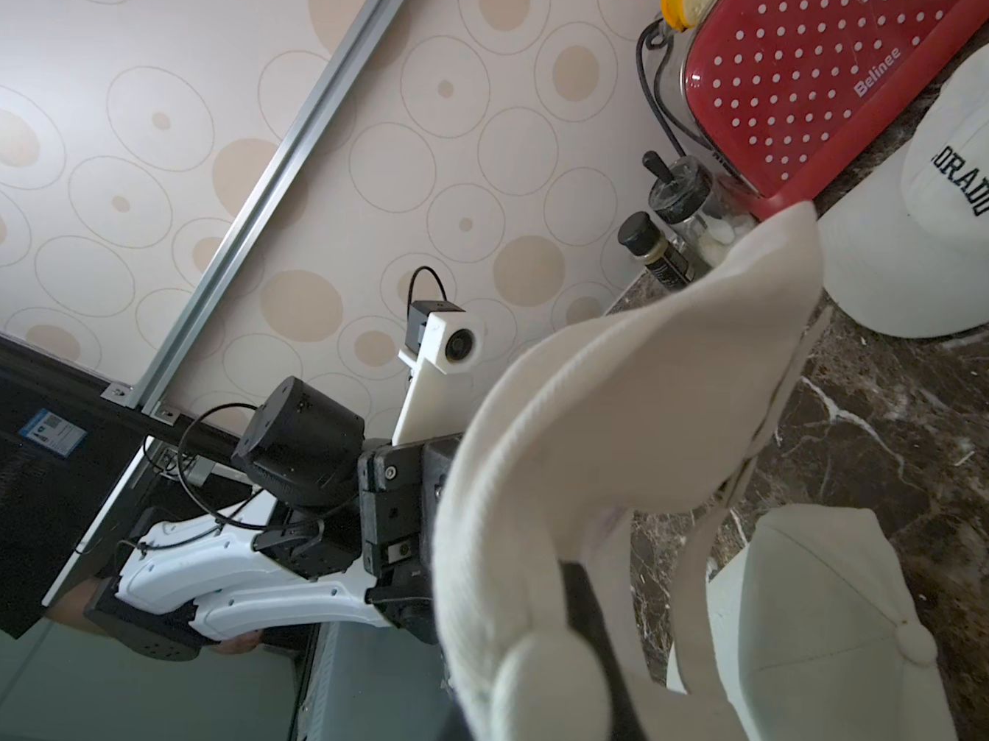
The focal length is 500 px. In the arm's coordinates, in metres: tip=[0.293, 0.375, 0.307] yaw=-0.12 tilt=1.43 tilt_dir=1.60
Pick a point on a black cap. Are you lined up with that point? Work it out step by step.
Black cap: pixel (637, 234)
Spot straight below the gripper: (542, 591)
Offset right in the image ≈ -0.049 m (measured in the arm's xy plane; from this camera angle, the point appears right of the landing spot)
Offset up in the image ≈ 0.406 m
Image right, in the arm's axes = (cos(yaw), sin(yaw)) = (cos(-0.12), sin(-0.12)) = (0.993, -0.120)
Image up, in the arm's axes = (-sin(yaw), cos(yaw)) = (0.120, 0.993)
Move = offset right × image right + offset up × image up = -0.049 × (0.993, -0.120) + 0.406 × (0.120, 0.993) = (0.000, 0.409) m
Target = tip + move = (0.293, 0.375) + (0.000, 0.409) = (0.293, 0.784) m
Length of the move = √(0.000² + 0.409²) = 0.409 m
Lined up (within 0.02 m)? 0.409 ≥ 0.02, so no
